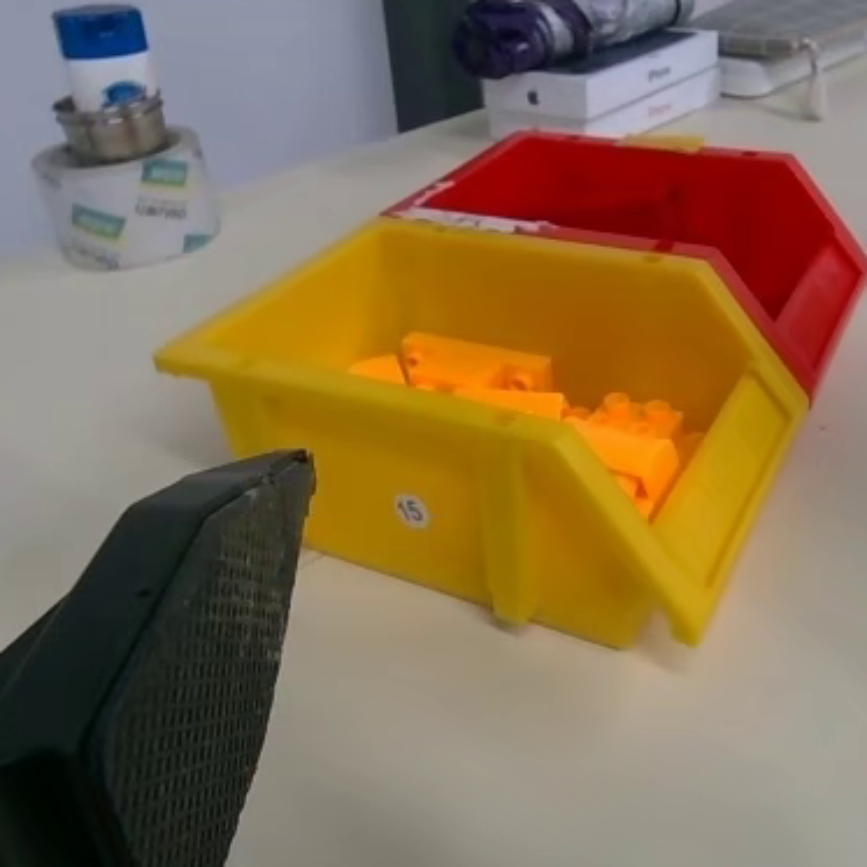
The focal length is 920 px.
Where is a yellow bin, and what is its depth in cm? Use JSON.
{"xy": [489, 470], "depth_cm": 24.0}
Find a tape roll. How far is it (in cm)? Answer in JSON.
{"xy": [126, 208], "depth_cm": 51.6}
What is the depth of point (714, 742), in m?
0.23
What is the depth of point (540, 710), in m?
0.24
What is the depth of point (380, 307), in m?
0.36
